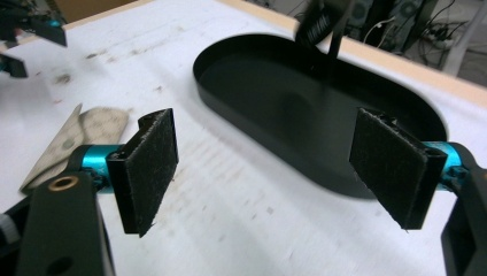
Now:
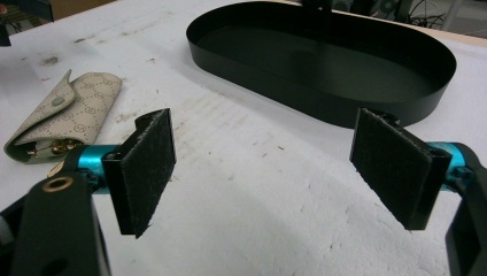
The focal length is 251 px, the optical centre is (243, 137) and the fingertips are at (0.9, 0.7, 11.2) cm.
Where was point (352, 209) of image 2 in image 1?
out of view
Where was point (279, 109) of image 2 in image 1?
[273, 165]
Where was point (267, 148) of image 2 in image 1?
[257, 209]
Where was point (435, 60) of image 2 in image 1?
[431, 123]
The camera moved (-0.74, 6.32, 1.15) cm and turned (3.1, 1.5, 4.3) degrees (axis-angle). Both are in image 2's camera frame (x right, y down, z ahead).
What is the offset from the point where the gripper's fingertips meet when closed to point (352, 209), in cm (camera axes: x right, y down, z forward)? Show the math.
Same point in image 1: out of view, so can't triangulate
Depth ≈ 15.6 cm
Right of the camera = (x - centre x) · depth / focal length = (352 - 243) · 15.6 / 251 = 6.8 cm
Down from the camera = (y - centre y) · depth / focal length = (209 - 137) · 15.6 / 251 = 4.5 cm
Offset = (right, down, depth) - fingertips = (6.8, 4.5, 15.6) - (0.9, 0.7, 11.2) = (5.9, 3.8, 4.4) cm
Is that point where the fingertips would close? no
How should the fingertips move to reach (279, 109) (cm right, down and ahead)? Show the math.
Same point in image 1: (273, 165)
Lens distortion: small
With the camera's turn undone = (273, 165) rotated by (-3.1, -1.5, -4.3) degrees = (269, 177)
Parallax in y = 177 - 109 = 68 px
Pixels from centre = 177 - 137 = 40 px
Depth = (focal length · move down - pixels from centre · move ahead) / parallax = (251 · 6.32 - 40 · 1.15) / 68 = (1586.32 - 46) / 68 = 1540.32 / 68 = 22.7 cm
Right of the camera = (x - centre x) · depth / focal length = (279 - 243) · 22.7 / 251 = 3.3 cm
Down from the camera = (y - centre y) · depth / focal length = (109 - 137) · 22.7 / 251 = -2.5 cm
Offset = (right, down, depth) - fingertips = (3.3, -2.5, 22.7) - (0.9, 0.7, 11.2) = (2.4, -3.2, 11.5) cm
Is that point where the fingertips would close? no
